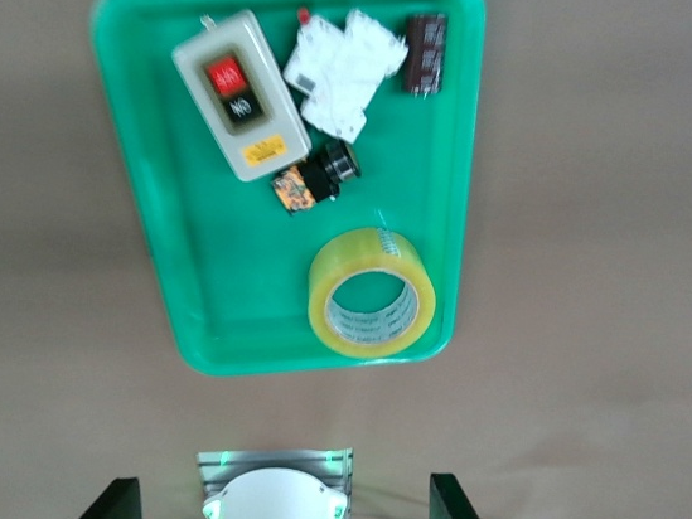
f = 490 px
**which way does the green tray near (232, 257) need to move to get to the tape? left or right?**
right

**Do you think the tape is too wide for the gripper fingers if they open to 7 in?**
no

